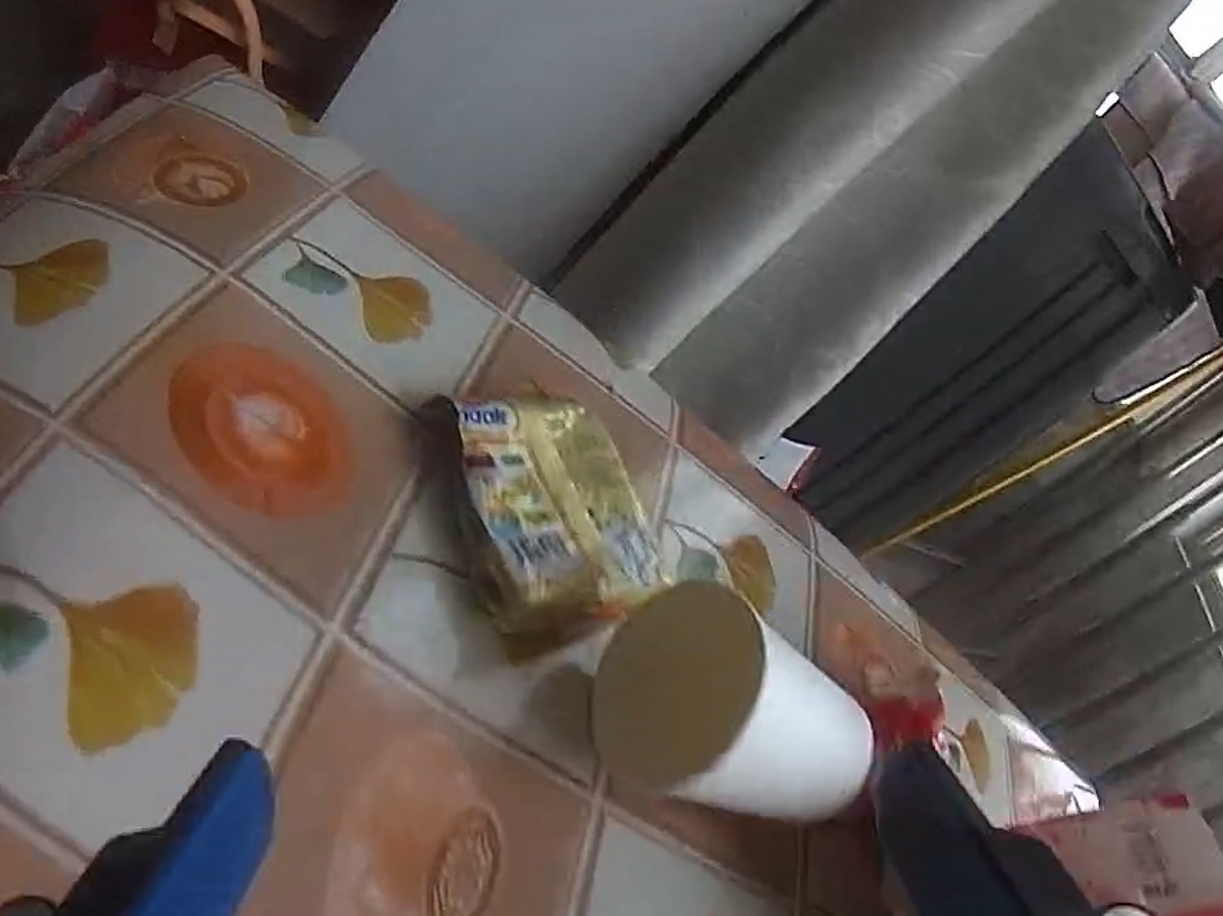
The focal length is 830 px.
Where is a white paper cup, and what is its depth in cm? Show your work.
Location: (711, 709)
Edges: (664, 792), (793, 650)
Span in pixels = sqrt((793 - 664)**2 + (792 - 650)**2) = 192 px
True span ~ 5.7 cm
Distance = focal length * true span / span in pixels = 830 * 5.7 / 192 = 24.6 cm
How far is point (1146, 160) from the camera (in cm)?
100.9
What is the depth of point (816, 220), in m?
0.701
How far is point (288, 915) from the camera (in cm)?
17.8
